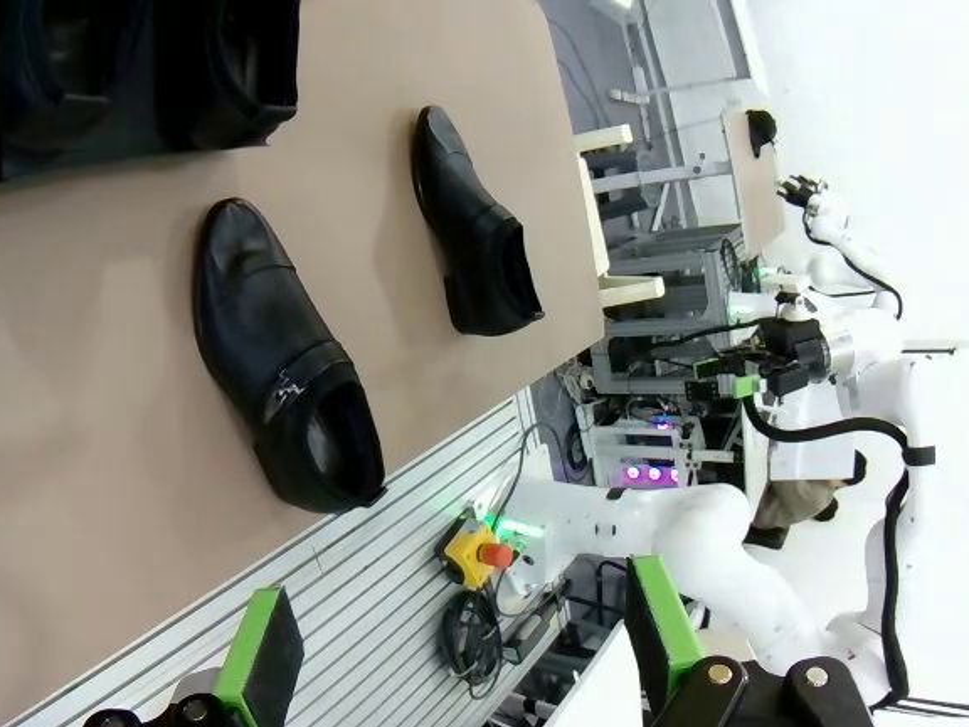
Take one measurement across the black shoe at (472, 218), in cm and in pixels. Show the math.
Actual size ~ 8.5 cm
Edge pixels: (433, 230), (506, 209)
Size in the image = sqrt((506 - 433)**2 + (230 - 209)**2) = 76 px
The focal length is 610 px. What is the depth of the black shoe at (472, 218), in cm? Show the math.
Depth = focal length * actual size / size in the image = 610 * 8.5 / 76 = 68.2 cm
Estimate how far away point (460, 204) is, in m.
0.637
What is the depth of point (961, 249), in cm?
250.8
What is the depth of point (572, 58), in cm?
276.9
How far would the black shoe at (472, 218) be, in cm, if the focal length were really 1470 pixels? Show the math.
Depth = focal length * actual size / size in the image = 1470 * 8.5 / 76 = 164.4 cm
